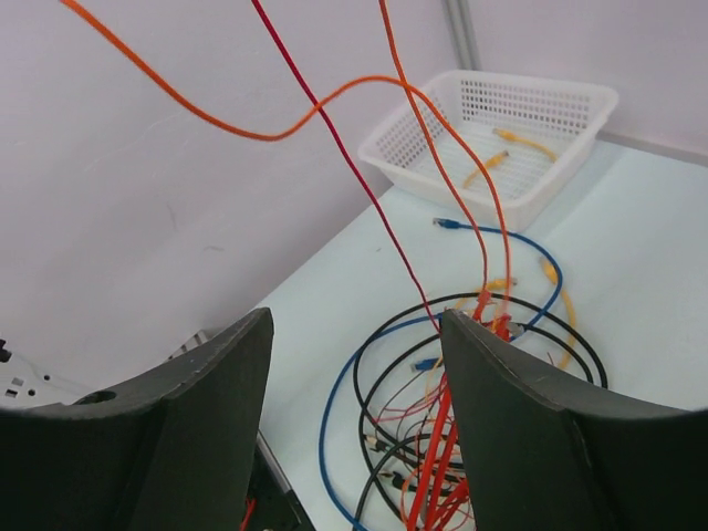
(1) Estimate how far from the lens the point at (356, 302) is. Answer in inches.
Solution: 27.3
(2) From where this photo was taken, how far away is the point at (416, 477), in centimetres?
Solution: 49.0
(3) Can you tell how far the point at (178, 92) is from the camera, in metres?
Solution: 0.605
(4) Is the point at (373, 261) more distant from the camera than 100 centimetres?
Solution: No.
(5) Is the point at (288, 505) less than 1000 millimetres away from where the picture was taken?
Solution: Yes.
